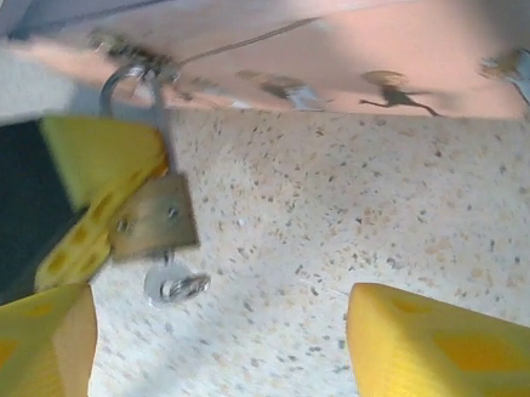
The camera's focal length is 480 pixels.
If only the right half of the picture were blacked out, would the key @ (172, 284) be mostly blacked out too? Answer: no
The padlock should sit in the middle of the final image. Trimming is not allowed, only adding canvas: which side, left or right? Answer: left
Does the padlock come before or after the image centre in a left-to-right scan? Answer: before
